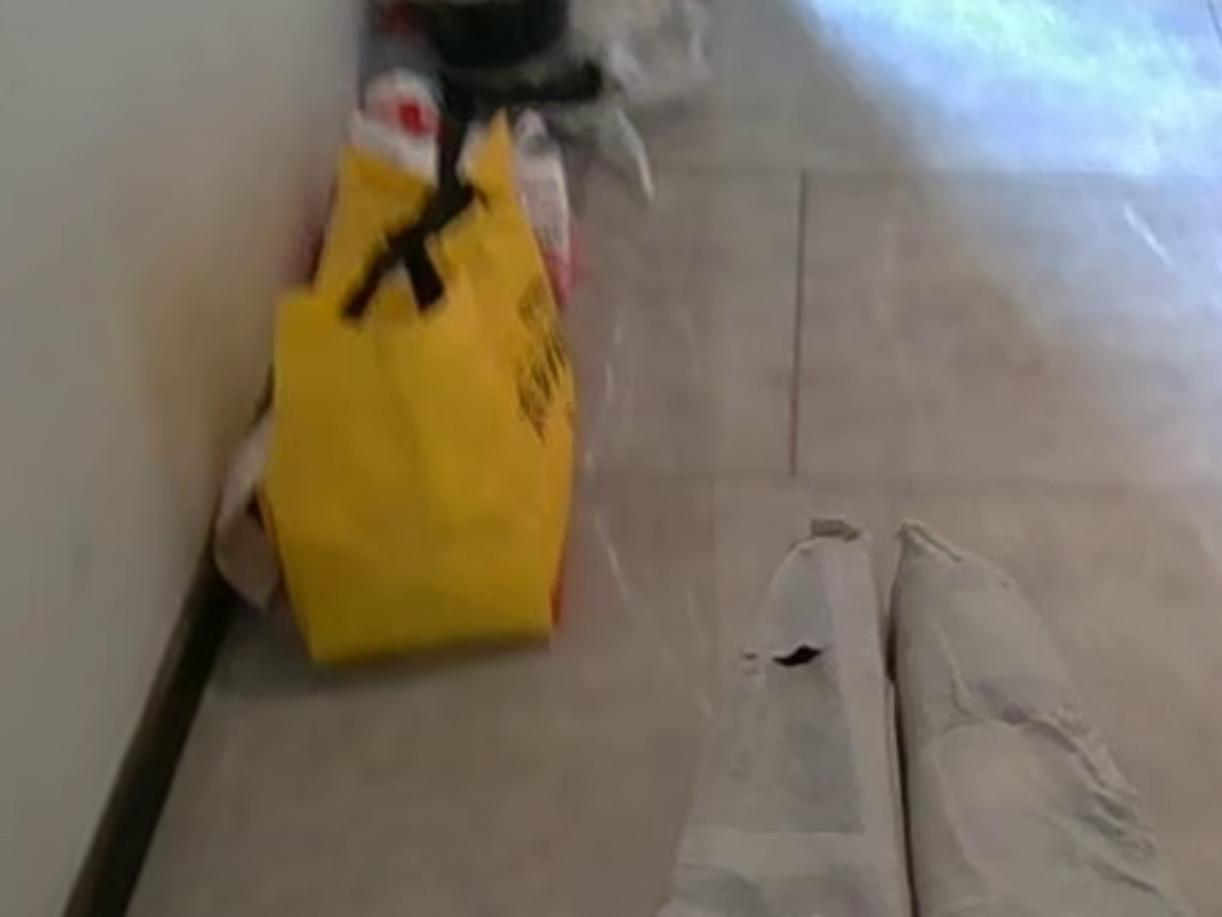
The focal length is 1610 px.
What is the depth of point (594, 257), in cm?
133.4
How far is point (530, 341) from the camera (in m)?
0.989
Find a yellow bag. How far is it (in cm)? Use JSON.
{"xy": [424, 375], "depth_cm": 86.1}
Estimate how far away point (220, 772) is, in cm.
96.4
